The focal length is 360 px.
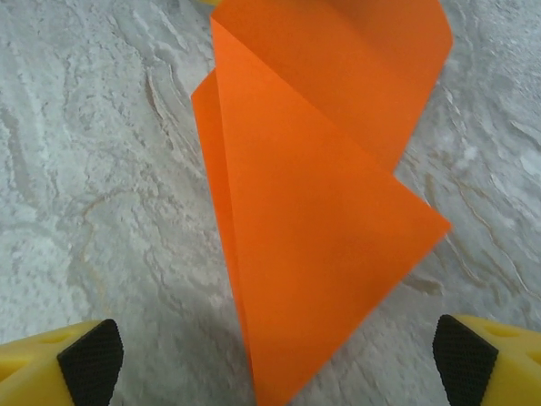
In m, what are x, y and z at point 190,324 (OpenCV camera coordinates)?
(-0.029, 0.043, 0.127)

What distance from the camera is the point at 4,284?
0.12 metres

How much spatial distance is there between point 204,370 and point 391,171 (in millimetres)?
108

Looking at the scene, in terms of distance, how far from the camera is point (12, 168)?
0.452ft

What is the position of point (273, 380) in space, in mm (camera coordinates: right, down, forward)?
(1, 58, 116)

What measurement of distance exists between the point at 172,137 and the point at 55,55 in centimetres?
6.6

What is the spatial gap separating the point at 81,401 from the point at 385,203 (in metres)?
0.09

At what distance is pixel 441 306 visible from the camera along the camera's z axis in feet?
0.46

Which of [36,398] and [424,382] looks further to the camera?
[424,382]

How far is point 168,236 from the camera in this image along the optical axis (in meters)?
0.14

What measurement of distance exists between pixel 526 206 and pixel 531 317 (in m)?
0.05

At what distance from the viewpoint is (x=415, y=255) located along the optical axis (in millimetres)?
103

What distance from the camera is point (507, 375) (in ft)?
0.22

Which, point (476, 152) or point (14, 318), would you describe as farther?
point (476, 152)

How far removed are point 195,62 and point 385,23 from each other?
8.5 cm

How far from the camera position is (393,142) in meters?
0.15

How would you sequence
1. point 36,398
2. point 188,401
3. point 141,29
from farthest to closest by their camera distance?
point 141,29, point 188,401, point 36,398

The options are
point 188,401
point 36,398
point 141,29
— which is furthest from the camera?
point 141,29

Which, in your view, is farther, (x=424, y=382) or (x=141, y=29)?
(x=141, y=29)

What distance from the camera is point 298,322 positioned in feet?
0.37

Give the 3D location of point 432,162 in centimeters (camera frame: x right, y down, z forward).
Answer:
(7.5, -1.9, 16.3)

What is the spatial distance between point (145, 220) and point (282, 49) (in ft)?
0.26

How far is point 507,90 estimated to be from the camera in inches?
7.26
